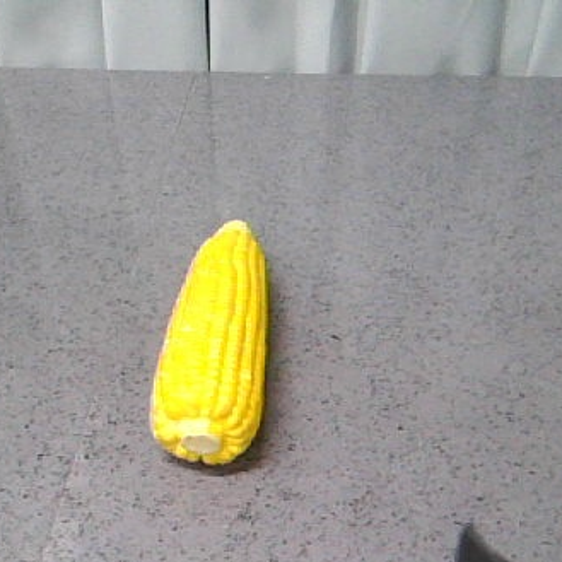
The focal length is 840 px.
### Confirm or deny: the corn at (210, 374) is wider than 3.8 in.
No.

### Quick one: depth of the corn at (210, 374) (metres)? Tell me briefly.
The camera is separated from the corn at (210, 374) by 0.373 m.

